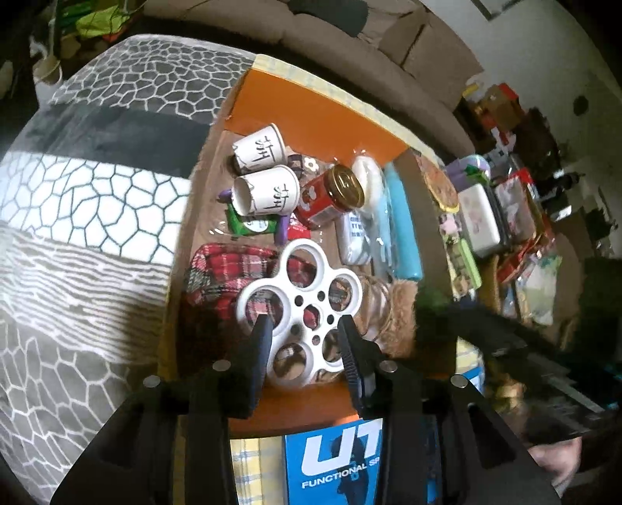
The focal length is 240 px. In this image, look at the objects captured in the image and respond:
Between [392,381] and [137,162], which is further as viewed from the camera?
[137,162]

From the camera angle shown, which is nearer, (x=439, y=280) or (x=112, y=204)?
(x=112, y=204)

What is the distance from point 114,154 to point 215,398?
267mm

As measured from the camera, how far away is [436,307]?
0.207 meters

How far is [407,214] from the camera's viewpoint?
10.81 inches

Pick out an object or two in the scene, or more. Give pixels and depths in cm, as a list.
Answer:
- blue tube [404,225]: 26.6 cm
- orange-walled box [311,113]: 24.1 cm
- red plaid cloth [222,268]: 16.7 cm
- gold lid [342,187]: 22.2 cm

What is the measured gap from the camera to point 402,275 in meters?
0.245

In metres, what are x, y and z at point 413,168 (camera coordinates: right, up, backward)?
(0.145, 0.122, -0.286)

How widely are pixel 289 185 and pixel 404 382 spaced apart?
17.8cm

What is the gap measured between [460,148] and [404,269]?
50.33 inches

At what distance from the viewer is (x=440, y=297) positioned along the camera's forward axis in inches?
8.76

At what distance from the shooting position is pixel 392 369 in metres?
0.079

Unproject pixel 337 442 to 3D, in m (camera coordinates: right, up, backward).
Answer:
(0.025, -0.145, -0.148)

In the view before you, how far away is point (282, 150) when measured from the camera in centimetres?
22.0

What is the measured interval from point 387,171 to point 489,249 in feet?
1.223

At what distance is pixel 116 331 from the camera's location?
147 mm

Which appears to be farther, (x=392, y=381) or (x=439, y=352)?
(x=439, y=352)

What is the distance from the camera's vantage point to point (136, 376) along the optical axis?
143mm
